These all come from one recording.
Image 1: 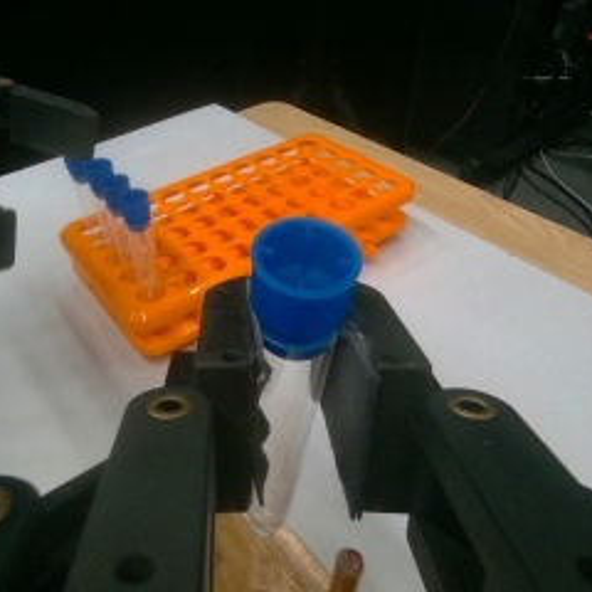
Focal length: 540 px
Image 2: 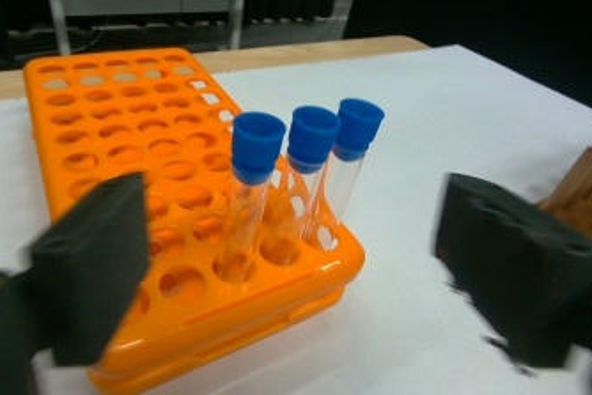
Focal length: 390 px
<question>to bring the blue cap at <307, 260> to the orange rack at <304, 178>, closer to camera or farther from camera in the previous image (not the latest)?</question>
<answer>farther</answer>
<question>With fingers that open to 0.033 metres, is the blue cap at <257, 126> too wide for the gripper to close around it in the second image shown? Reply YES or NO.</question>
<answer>NO.</answer>
